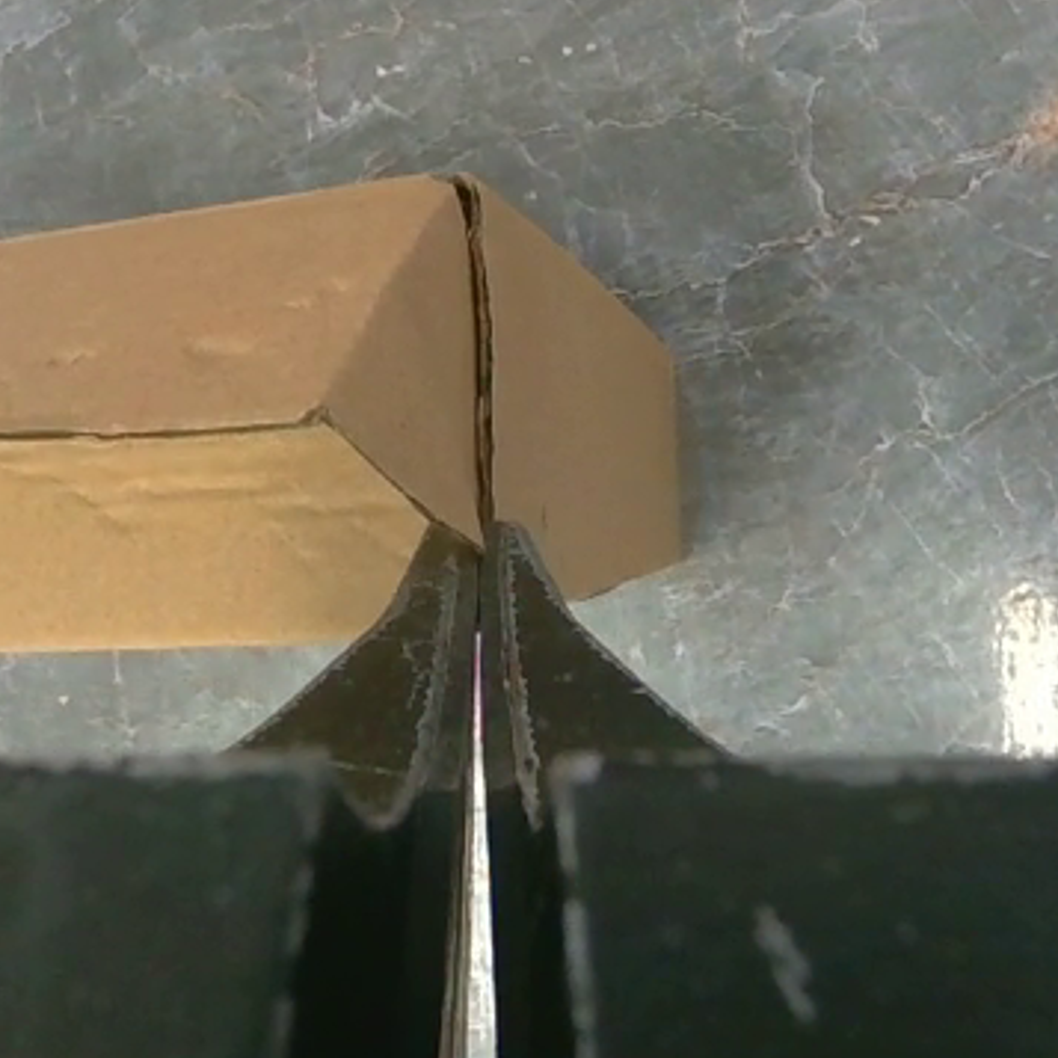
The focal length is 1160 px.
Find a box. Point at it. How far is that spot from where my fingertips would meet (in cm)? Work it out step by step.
Where the fingertips would meet: pixel (483, 550), depth ≈ 14.9 cm
Box: pixel (185, 428), depth ≈ 12.9 cm
Ahead = object depth - fingertip depth = 12.9 - 14.9 = -2.0 cm
Right of the fingertips ≈ -3.3 cm
Down from the fingertips ≈ -1.6 cm
Distance = sqrt(ahead^2 + right^2 + down^2) = sqrt((-2.0)^2 + (-3.3)^2 + (-1.6)^2) = 4.2 cm
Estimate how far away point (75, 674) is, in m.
0.382
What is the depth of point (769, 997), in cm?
3.0
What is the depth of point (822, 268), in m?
0.315
